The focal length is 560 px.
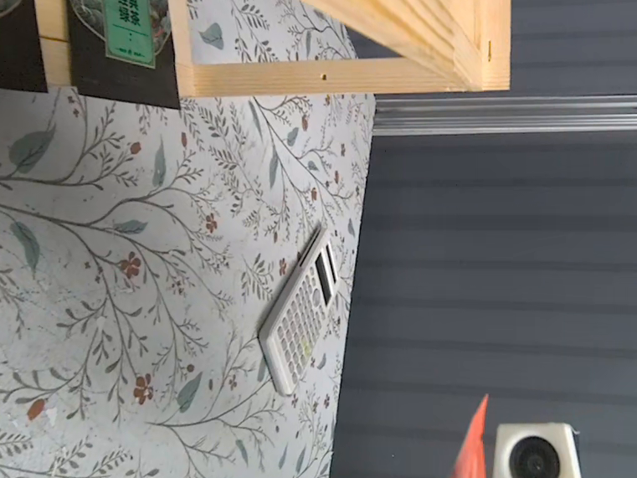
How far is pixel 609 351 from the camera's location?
673 millimetres

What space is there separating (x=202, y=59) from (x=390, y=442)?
510 millimetres

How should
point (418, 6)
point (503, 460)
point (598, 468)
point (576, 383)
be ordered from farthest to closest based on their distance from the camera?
point (576, 383), point (598, 468), point (503, 460), point (418, 6)

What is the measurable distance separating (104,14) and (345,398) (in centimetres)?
57.5

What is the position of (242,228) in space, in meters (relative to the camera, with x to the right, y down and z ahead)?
(-0.059, -0.008, 0.502)

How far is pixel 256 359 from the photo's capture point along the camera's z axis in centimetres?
52.5

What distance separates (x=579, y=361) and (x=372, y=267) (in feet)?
1.040

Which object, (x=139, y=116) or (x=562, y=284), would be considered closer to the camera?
(x=139, y=116)

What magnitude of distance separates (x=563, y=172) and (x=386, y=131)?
0.923 ft

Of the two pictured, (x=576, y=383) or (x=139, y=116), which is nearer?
(x=139, y=116)

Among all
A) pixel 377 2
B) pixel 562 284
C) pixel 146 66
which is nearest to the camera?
pixel 377 2

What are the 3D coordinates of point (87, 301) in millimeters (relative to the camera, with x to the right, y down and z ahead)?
(-125, 34, 349)

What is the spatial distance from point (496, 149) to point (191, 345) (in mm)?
568

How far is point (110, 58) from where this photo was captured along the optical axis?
32.2 centimetres

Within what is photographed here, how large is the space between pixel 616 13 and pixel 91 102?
593 millimetres

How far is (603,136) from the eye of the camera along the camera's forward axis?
2.534 ft

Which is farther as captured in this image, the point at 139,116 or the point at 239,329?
the point at 239,329

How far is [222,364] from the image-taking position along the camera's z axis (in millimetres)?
475

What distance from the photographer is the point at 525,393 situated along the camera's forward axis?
0.695m

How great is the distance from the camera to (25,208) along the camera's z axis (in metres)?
0.313

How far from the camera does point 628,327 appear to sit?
674 millimetres

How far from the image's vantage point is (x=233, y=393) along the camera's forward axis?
48.8cm

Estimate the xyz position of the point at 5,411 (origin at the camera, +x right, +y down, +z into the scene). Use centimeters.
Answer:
(-14.4, 7.7, 30.2)
